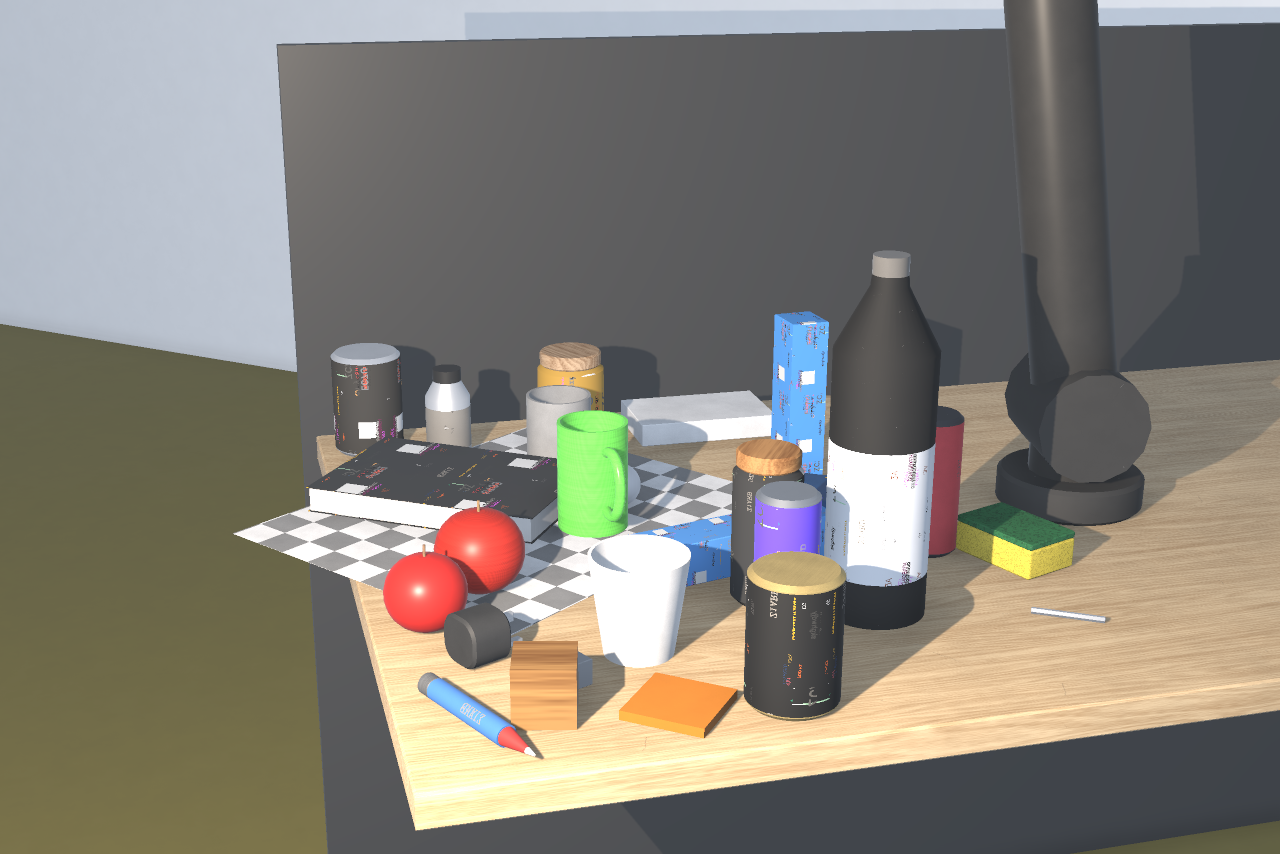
the camera and the bottle @ (883, 450) more than 2.8 m apart? Return a boolean. false
Can you tell how far the can @ (794, 635) is from the camera (m)? 1.22 m
Could you figure out which of the cube @ (544, 685) and pixel (527, 405) is farther away? pixel (527, 405)
Which one is more in the foreground, pixel (47, 333) or pixel (1022, 474)? pixel (1022, 474)
Give me the range from the camera to pixel (93, 144). Measure in m. 4.92 m
what depth is pixel (1127, 553) at
Measure in m. 1.56 m
